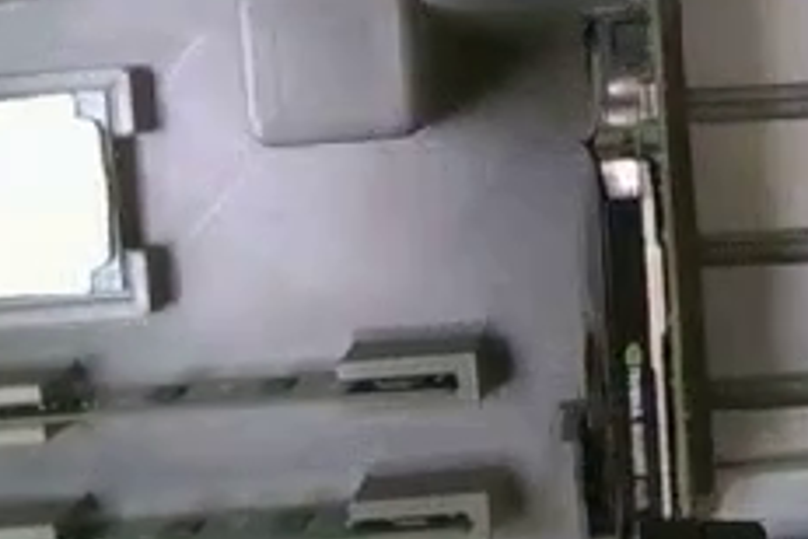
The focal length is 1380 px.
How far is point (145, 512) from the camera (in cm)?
36.9
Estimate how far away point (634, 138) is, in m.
0.30
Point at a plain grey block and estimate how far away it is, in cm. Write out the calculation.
Pixel: (334, 54)
Edge pixels: (242, 59), (423, 45)
Size in the image = √((423 - 242)² + (59 - 45)²) = 182 px
Physical size ≈ 3.0 cm
Distance from the camera = focal length · physical size / size in the image = 1380 · 3.0 / 182 = 22.7 cm
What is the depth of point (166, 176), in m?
0.36
